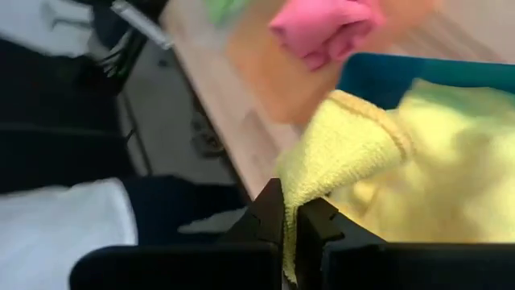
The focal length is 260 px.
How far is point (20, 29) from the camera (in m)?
2.035
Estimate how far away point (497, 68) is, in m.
0.225
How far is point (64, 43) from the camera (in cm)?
221.4
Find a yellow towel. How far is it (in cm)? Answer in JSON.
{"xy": [437, 197], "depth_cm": 23.5}
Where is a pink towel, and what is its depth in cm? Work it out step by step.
Location: (320, 27)
Opposite edges: (276, 35), (366, 35)
Apparent size = 366 - 276 = 90 px
Physical size ≈ 12.1 cm
Distance from the camera = focal length · physical size / apparent size = 260 · 12.1 / 90 = 35.0 cm
